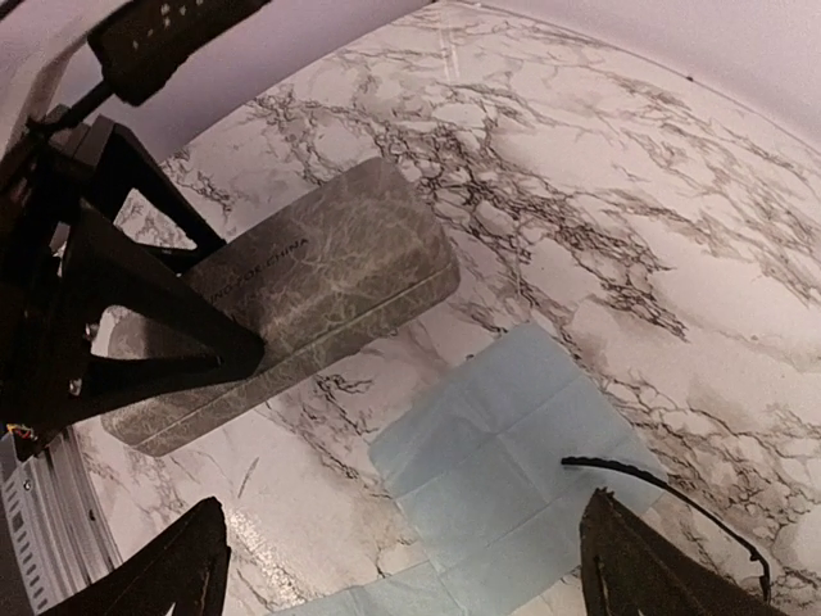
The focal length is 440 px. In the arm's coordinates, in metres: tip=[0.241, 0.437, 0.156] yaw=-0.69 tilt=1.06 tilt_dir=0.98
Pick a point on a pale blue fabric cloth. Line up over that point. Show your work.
Pale blue fabric cloth: at (468, 465)
Going straight down, the gripper lands at: (452, 550)
Error right in the image: about 0.012 m
Error up in the image: about 0.047 m
Image right, in the arm's axes = (cos(yaw), sin(yaw)) = (cos(-0.69), sin(-0.69)) = (0.771, -0.637)
Image up, in the arm's axes = (-sin(yaw), cos(yaw)) = (0.637, 0.771)
Move = error right * image right + error up * image up = 0.012 * (0.771, -0.637) + 0.047 * (0.637, 0.771) = (0.039, 0.029) m
Goal = tip + move = (0.241, 0.437) + (0.039, 0.029) = (0.280, 0.466) m
Distance to move = sqrt(0.039^2 + 0.029^2) = 0.049 m
Lined up before moving (within 0.02 m)? 0.049 >= 0.02, so no
